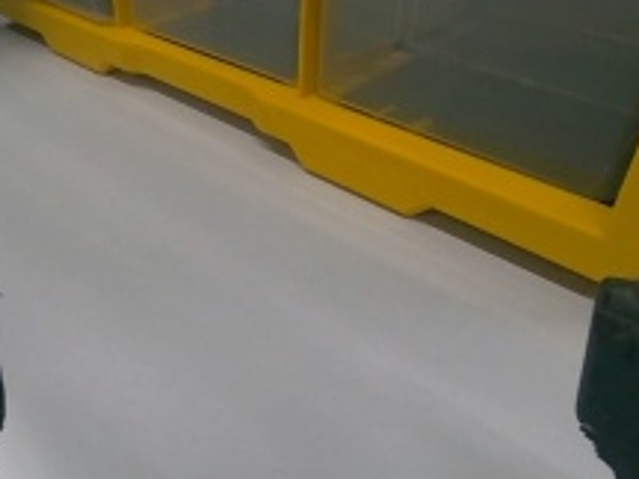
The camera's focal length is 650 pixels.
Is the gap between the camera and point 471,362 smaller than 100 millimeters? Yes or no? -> No.
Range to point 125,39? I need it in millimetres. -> 308 millimeters.
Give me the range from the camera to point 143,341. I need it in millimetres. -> 181 millimeters.
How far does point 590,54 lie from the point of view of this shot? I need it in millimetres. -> 185 millimeters.
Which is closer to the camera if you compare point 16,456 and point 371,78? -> Point 16,456.
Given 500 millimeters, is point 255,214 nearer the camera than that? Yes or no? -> Yes.
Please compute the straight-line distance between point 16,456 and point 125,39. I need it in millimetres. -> 222 millimeters.
